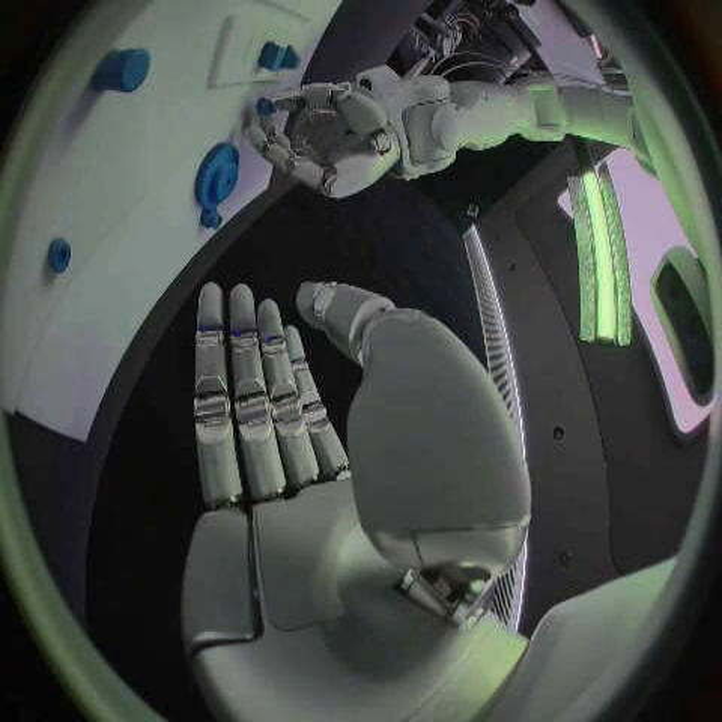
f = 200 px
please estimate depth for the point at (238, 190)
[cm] roughly 21.2 cm
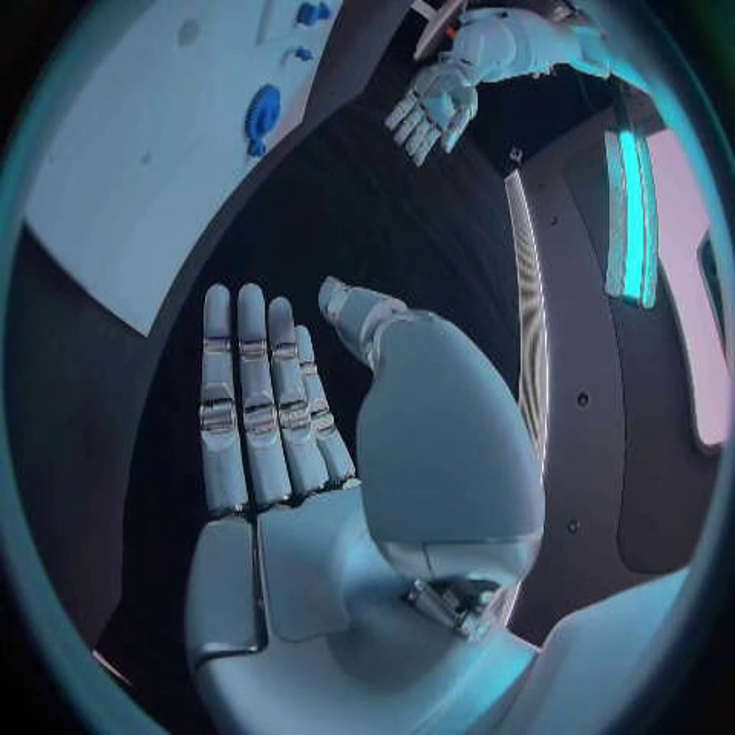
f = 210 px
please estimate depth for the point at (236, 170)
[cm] roughly 19.9 cm
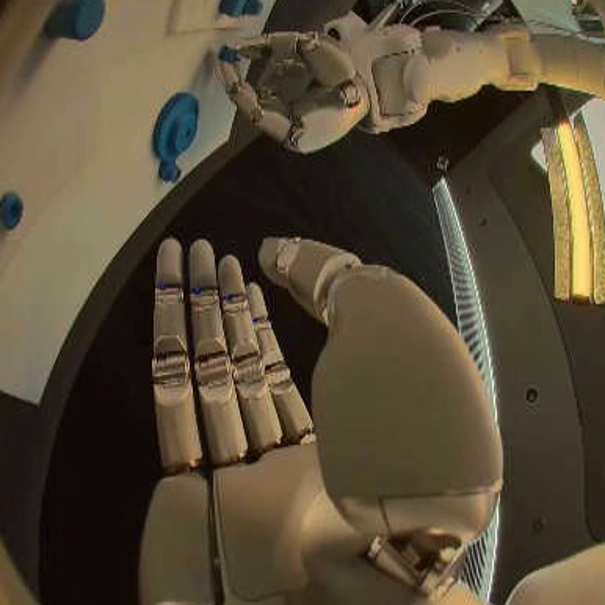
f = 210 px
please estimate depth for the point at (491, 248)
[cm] roughly 139.0 cm
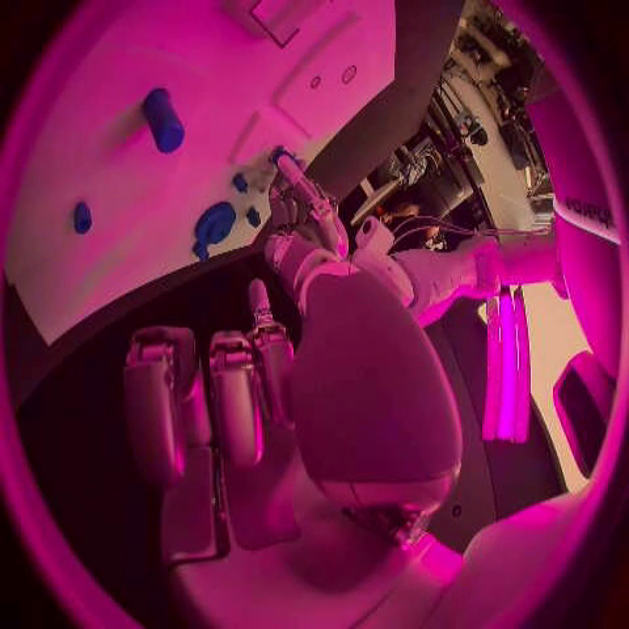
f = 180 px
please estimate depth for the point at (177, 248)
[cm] roughly 18.8 cm
